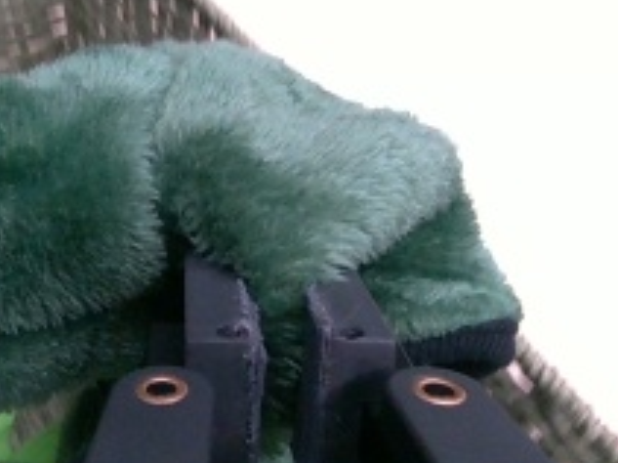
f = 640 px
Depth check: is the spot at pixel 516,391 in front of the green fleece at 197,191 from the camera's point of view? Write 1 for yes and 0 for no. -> 0
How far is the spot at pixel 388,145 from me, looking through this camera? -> 0.106m
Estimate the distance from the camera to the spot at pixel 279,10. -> 0.418m
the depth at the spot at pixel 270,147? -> 0.099m
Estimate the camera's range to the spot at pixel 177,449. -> 0.058m
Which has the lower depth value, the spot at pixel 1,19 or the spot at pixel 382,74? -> The spot at pixel 1,19
